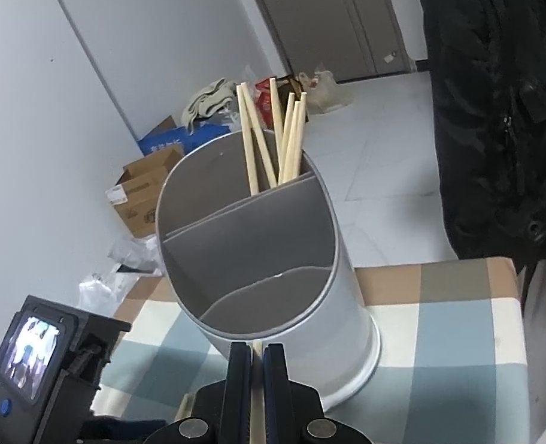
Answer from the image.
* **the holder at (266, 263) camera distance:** 247 millimetres
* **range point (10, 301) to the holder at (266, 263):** 1023 millimetres
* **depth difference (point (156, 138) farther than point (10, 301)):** 486 millimetres
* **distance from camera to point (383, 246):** 994 millimetres
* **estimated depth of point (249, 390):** 92 millimetres
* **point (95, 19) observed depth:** 1207 millimetres
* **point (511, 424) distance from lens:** 176 millimetres
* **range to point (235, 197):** 261 millimetres
